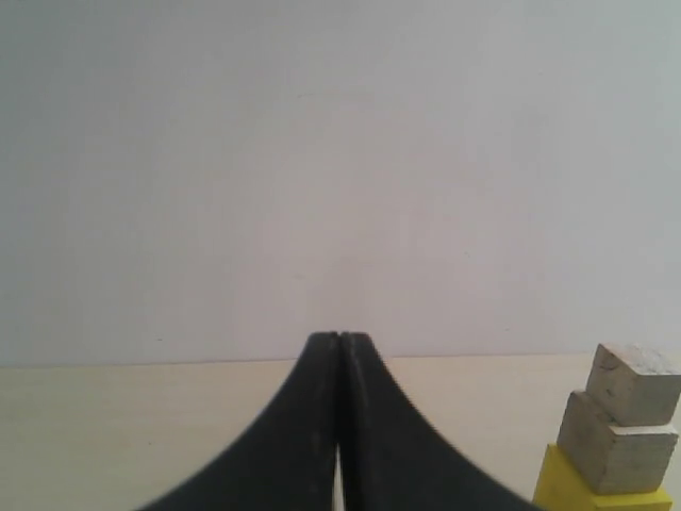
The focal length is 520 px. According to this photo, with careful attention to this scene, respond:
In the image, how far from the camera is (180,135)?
0.600 m

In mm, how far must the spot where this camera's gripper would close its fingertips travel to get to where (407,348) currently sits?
663

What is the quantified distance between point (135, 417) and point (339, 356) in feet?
1.838

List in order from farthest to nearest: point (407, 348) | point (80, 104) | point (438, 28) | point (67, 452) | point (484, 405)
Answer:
point (407, 348) → point (484, 405) → point (438, 28) → point (80, 104) → point (67, 452)

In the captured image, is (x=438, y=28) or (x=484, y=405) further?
(x=484, y=405)

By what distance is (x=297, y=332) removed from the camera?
71.2 cm

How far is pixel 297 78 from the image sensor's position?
60.6 cm

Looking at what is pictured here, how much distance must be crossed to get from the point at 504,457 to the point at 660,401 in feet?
0.949

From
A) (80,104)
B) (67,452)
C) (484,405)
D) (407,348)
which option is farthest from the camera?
(407,348)

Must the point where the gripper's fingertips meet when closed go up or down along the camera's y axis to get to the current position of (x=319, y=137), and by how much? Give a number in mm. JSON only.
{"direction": "up", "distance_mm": 146}

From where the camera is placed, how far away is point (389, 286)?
28.40 inches

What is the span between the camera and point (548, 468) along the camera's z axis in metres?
0.393

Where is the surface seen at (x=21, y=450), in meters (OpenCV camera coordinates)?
(-0.310, 0.214, 0.518)

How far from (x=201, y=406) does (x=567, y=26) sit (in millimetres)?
639

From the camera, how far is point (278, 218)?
0.655m

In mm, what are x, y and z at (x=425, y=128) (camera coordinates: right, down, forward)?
(109, -130, 659)

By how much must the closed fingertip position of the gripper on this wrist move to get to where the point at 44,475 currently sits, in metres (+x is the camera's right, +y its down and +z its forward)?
(-0.276, 0.195, 0.373)

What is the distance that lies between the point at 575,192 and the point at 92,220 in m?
0.630

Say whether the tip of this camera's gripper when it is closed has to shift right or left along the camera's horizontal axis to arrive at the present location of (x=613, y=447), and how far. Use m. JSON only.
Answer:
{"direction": "right", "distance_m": 0.175}

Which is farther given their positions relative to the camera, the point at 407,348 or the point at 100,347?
the point at 407,348

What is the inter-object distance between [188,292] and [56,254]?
0.506 ft

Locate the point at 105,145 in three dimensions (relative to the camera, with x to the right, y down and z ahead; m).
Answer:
(-0.259, -0.097, 0.588)

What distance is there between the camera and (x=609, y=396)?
13.83 inches

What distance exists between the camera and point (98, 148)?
58.7 centimetres

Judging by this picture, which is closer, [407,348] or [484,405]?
[484,405]

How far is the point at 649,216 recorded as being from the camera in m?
0.779

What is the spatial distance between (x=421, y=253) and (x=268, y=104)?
285 mm
